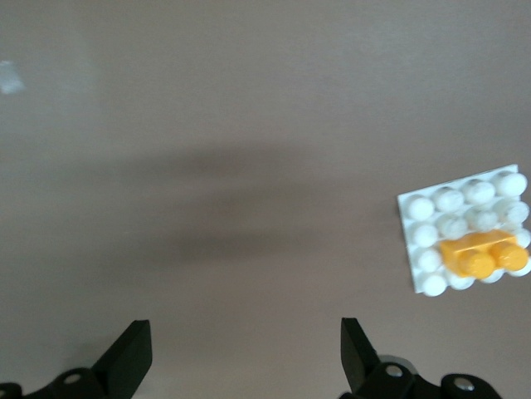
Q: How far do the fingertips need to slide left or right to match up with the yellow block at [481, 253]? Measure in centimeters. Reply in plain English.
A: I need to move sideways to line up with the yellow block at [481, 253], and the move is 22.0 centimeters right.
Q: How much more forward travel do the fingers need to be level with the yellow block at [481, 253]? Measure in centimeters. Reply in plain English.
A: In the pointing direction, the distance still to close between the jaws and the yellow block at [481, 253] is 14.9 centimeters.
